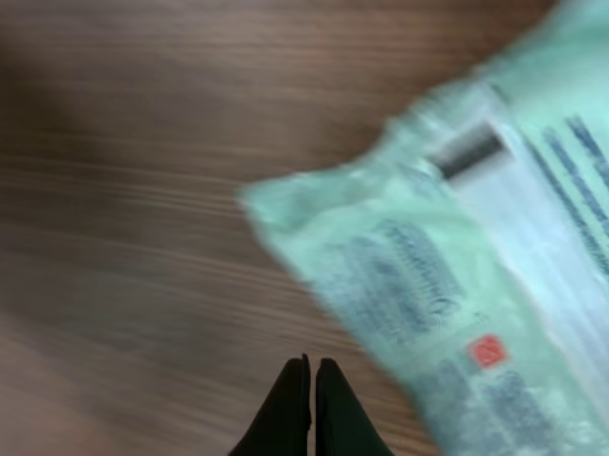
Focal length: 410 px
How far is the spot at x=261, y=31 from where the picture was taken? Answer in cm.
9.4 centimetres or so.
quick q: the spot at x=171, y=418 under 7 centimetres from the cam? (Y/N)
N
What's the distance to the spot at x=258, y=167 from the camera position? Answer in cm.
Somewhere near 10.6 centimetres.
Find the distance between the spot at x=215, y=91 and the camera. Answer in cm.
Estimated at 10.3 centimetres.
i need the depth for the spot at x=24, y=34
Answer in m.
The depth is 0.117 metres.
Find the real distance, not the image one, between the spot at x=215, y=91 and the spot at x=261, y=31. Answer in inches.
Roughly 0.8 inches.
